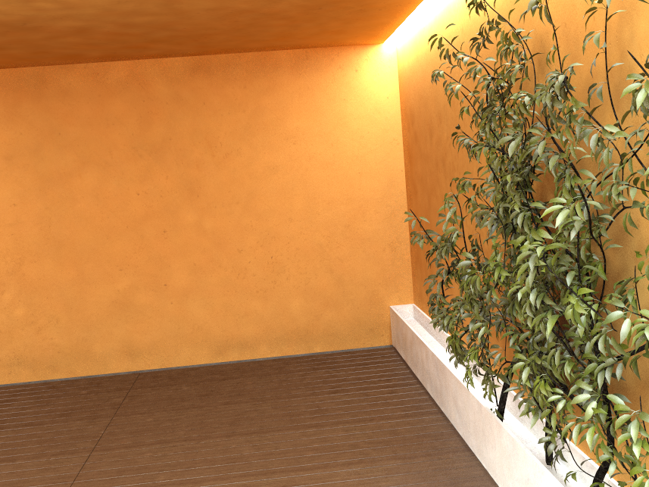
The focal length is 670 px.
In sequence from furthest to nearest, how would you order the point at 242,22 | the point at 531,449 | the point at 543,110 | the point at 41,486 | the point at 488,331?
the point at 242,22 > the point at 41,486 > the point at 531,449 > the point at 488,331 > the point at 543,110

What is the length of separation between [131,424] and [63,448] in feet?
1.74

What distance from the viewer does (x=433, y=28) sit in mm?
5139

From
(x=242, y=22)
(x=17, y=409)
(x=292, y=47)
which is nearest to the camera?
(x=242, y=22)

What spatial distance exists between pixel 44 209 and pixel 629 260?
17.8 feet

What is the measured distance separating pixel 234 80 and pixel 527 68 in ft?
12.5

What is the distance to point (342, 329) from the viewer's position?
6786 mm

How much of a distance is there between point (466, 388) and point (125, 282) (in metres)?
3.68

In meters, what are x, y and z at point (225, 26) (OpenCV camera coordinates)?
(-0.77, -1.70, 5.19)

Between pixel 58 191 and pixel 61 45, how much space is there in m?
1.53

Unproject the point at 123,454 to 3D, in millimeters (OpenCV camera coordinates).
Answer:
(-1375, 1435, 4613)

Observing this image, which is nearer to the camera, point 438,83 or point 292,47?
point 438,83

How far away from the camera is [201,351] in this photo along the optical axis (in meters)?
6.68

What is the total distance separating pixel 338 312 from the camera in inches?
266

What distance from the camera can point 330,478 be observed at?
4020mm

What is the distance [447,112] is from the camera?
16.4 ft

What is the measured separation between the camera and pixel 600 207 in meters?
2.24

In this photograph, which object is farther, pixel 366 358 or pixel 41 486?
pixel 366 358

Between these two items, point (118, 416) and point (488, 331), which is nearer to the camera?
point (488, 331)

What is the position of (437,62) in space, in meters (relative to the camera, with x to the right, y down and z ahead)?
(0.87, -1.39, 5.12)

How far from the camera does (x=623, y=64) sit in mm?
2544

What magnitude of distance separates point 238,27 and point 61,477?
3.50 m

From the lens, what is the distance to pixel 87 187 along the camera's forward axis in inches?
253
